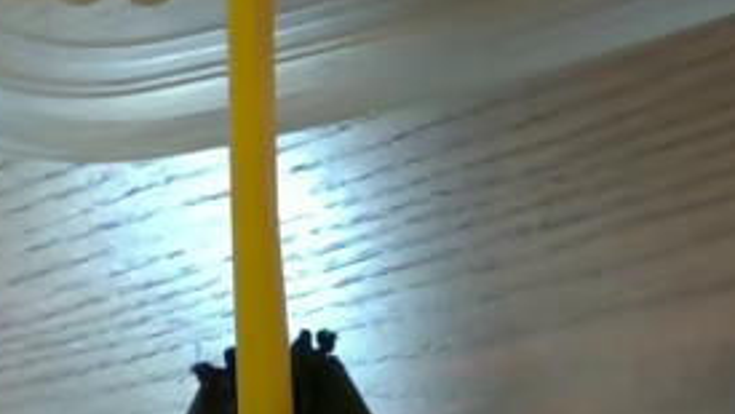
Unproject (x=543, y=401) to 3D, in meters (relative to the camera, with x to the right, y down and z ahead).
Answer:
(0.041, 0.046, 0.217)

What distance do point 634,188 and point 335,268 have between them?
2.50 inches

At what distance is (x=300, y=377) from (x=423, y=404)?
0.428 ft

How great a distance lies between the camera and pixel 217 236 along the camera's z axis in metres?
0.181

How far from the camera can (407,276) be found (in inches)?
7.56

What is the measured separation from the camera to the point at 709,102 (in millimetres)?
177

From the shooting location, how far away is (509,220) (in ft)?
0.614

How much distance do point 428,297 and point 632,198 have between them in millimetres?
47

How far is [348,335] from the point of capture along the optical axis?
199 mm

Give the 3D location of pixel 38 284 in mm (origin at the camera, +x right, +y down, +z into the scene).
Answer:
(-71, 17, 182)

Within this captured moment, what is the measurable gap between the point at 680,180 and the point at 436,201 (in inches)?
1.95

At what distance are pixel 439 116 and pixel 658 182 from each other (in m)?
0.049

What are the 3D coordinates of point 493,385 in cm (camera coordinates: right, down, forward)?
(2.8, 4.1, 21.2)

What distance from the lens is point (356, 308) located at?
0.641 ft

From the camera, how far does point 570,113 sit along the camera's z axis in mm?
175

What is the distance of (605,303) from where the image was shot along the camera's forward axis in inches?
7.97

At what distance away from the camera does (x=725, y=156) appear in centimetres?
18.5

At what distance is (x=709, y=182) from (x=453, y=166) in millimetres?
53
